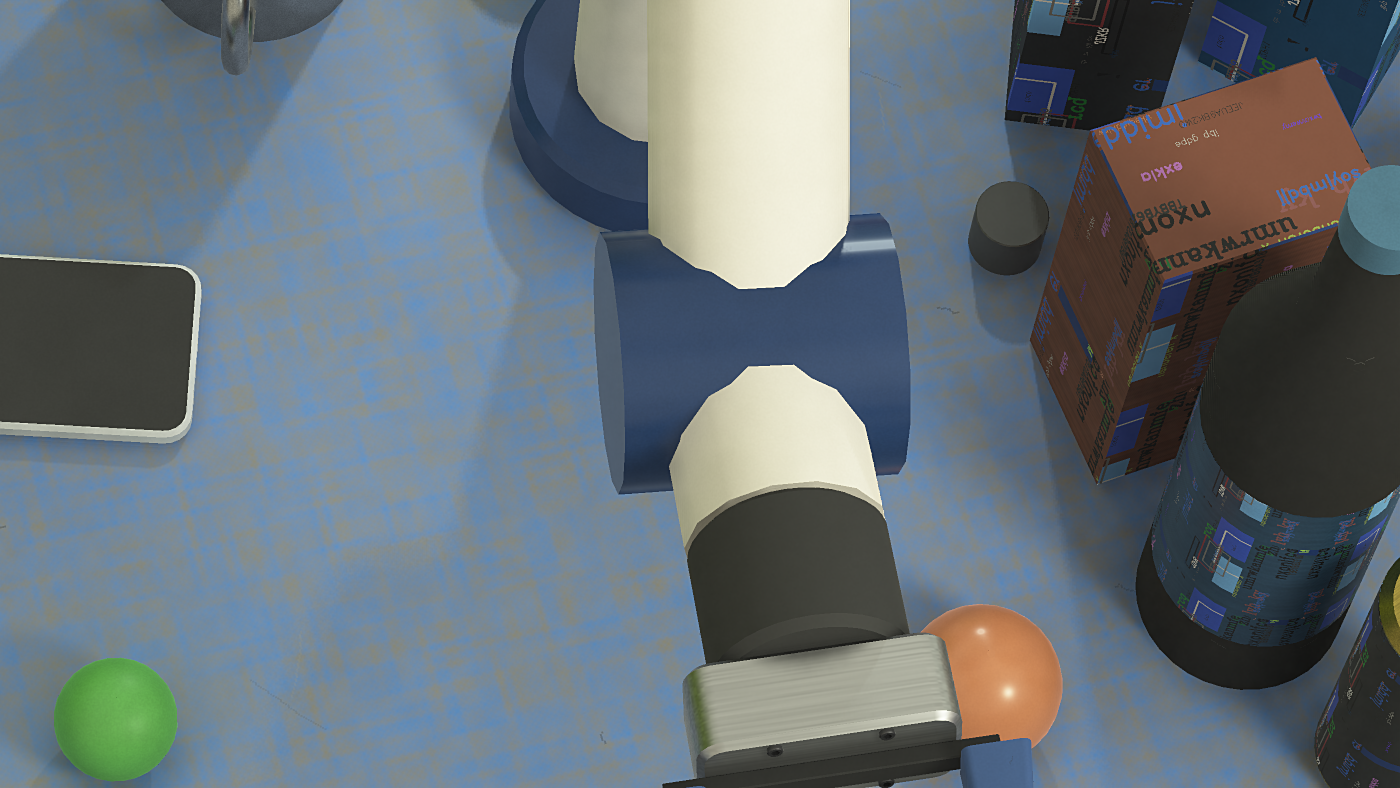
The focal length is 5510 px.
What is the depth value of the cylinder at pixel 1008,228? 2.02 meters
What's the straight distance from the cylinder at pixel 1008,228 over to the box at pixel 1183,250? 0.17 meters
how far away is the ball at pixel 115,719 from the camera in this shot 1.89 meters
